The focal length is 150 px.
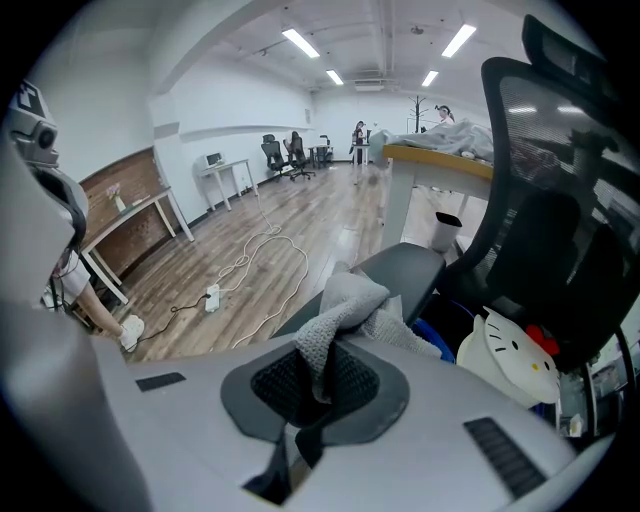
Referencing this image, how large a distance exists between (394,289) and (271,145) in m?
4.059

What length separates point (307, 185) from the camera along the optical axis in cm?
291.6

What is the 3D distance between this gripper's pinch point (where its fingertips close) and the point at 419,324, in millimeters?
276

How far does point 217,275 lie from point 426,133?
5.193ft

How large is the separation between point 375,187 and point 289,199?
5.120ft

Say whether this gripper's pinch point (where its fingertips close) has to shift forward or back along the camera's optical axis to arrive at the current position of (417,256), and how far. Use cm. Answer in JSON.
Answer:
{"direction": "forward", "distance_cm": 7.0}

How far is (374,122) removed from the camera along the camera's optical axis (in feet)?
12.271

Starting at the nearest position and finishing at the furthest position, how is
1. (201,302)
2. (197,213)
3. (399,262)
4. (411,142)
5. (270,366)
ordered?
1. (270,366)
2. (399,262)
3. (411,142)
4. (201,302)
5. (197,213)

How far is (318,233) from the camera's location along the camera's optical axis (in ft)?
4.724

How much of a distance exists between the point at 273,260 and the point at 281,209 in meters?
1.100

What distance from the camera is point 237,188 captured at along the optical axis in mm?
2801

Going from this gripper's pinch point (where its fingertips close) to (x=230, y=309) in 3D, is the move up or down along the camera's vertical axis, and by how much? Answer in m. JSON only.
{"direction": "down", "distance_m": 0.282}

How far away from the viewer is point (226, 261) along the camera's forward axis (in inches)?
48.75

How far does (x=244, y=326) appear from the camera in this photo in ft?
2.508

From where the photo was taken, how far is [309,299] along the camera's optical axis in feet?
2.888

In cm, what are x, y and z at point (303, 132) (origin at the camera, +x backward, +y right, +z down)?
(-415.6, -60.7, -417.9)

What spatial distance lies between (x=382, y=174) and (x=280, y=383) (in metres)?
4.272

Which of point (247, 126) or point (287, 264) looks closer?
point (287, 264)

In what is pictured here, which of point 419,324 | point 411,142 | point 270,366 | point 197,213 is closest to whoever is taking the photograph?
point 270,366

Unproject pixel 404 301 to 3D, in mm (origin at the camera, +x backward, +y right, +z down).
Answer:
(-130, 79, 42)

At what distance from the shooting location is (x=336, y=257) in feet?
3.770

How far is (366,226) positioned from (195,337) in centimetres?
166.7

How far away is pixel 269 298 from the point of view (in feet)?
2.975

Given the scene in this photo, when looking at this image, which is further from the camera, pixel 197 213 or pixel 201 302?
pixel 197 213

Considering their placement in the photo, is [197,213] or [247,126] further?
[247,126]

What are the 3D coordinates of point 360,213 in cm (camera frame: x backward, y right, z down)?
(-171.6, 46.1, -52.3)

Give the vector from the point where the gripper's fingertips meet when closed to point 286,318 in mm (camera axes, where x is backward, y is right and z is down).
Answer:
(-689, -190, 289)
